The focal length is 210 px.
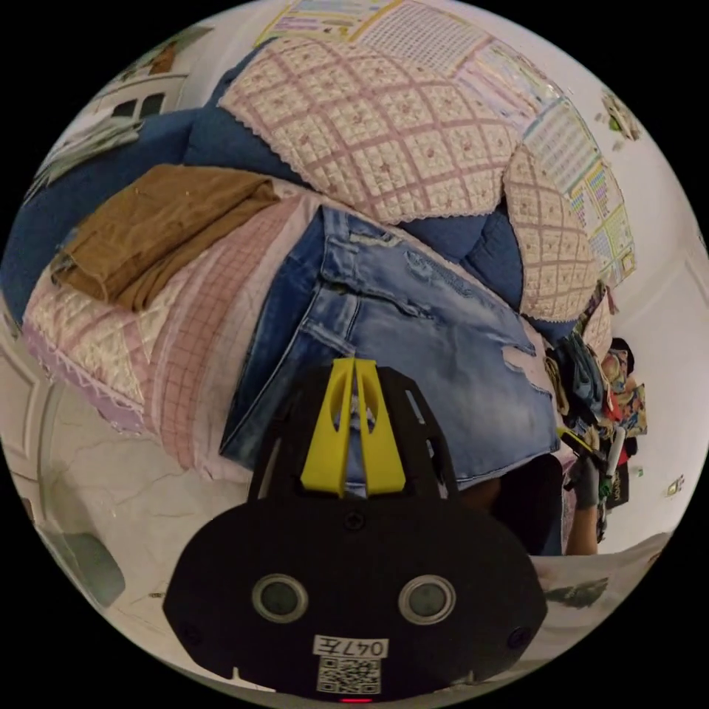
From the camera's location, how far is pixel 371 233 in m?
0.534

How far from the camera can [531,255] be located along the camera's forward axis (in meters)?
0.727

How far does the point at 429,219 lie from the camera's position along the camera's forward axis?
0.647 meters

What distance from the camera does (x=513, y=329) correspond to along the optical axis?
0.775 meters

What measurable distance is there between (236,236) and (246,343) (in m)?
0.263

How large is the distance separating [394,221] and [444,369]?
1.900 ft

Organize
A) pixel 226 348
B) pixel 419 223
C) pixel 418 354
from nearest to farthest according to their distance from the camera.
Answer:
pixel 226 348 < pixel 418 354 < pixel 419 223

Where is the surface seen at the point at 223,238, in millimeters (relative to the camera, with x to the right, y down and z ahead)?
(-278, -255, 335)

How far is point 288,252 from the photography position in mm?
374

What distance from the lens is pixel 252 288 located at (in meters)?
0.305

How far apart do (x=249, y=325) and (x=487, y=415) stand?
51.3cm

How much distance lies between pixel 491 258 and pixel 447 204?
37.7cm

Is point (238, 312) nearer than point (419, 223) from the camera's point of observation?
Yes

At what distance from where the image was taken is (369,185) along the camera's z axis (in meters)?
0.550

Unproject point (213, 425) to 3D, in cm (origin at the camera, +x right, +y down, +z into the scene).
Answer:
(-18.3, 8.2, 22.2)

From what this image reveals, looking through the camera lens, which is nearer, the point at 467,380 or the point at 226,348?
the point at 226,348

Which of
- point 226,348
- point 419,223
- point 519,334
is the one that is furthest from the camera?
point 519,334

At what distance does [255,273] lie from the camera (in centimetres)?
32.0

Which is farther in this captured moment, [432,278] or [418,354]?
[432,278]

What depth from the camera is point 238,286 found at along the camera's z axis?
0.967ft

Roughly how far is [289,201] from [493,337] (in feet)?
2.541

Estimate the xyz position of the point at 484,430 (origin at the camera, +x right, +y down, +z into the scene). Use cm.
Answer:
(28.1, 15.5, 39.4)

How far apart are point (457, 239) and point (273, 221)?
2.370ft
